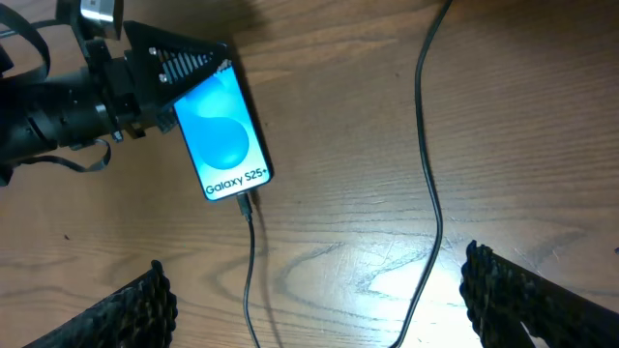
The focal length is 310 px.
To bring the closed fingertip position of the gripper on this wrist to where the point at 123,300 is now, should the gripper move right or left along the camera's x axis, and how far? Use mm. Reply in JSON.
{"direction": "left", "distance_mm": 44}

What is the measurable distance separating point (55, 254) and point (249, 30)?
1.640ft

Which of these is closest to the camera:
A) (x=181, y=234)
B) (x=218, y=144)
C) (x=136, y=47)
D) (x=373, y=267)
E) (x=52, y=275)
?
(x=136, y=47)

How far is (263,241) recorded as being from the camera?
352mm

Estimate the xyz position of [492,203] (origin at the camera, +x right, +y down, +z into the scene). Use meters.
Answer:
(0.154, 0.026, 0.258)

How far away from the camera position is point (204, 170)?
0.349 meters

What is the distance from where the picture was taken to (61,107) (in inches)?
9.19

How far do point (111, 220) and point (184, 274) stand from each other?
0.147 m

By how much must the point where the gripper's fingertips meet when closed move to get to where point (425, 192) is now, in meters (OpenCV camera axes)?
(0.105, -0.017, 0.183)

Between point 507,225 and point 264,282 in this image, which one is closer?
point 507,225

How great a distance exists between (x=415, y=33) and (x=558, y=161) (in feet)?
0.498

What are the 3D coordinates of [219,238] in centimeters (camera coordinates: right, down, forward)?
(-10.5, 7.9, 37.7)

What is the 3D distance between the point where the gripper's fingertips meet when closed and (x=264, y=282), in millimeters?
282

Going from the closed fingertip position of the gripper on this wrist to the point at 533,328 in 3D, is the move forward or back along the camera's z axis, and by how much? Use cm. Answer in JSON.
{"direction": "back", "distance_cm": 3.1}

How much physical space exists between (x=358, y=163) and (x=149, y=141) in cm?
27.7

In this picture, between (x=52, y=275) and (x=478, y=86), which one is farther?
(x=52, y=275)

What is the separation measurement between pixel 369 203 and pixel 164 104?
0.643ft

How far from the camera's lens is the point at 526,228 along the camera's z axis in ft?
0.819

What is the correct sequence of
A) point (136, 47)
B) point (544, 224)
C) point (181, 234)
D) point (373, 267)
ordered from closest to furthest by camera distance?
point (136, 47), point (544, 224), point (373, 267), point (181, 234)

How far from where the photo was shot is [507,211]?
25.4cm

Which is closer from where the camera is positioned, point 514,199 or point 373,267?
point 514,199

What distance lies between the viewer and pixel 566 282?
243mm

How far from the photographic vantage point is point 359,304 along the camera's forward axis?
1.029 ft

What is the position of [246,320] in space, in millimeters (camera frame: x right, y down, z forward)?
(-72, 177, 373)

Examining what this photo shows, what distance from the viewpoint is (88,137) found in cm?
25.2

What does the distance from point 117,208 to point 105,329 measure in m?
0.440

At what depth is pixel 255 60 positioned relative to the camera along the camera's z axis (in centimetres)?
33.1
